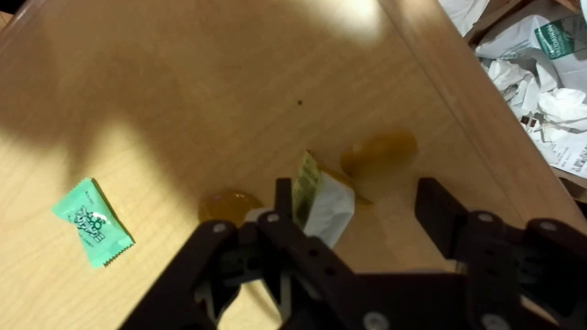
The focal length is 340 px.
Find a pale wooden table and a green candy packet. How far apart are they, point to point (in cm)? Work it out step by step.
Pale wooden table: at (220, 110), depth ≈ 20.4 cm
Green candy packet: at (93, 222), depth ≈ 23.2 cm
Gap in the image plane ≈ 11.9 cm
Depth gap = 23.2 - 20.4 = 2.8 cm
Total distance = √(gap in the image plane² + depth gap²) = √(11.9² + 2.8²) = 12.2 cm
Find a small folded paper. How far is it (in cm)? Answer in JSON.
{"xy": [332, 206], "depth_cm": 16.1}
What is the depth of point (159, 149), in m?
0.222
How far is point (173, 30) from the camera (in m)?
0.209
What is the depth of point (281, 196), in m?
0.143
